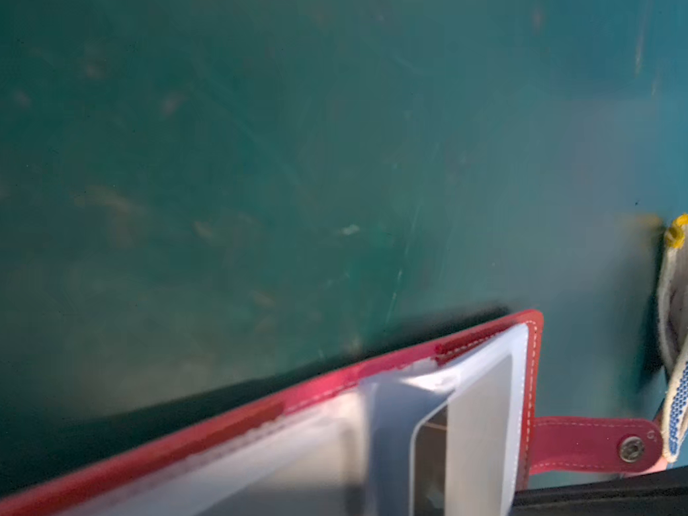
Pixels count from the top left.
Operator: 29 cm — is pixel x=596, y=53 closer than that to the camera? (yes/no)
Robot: yes
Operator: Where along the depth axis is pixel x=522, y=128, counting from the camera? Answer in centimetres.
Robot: about 13 cm
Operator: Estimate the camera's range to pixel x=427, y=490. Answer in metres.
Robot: about 0.10 m
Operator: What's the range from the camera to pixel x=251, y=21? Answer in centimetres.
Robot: about 7 cm
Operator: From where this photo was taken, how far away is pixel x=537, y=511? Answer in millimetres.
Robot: about 123 mm
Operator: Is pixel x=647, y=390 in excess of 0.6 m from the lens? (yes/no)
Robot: no
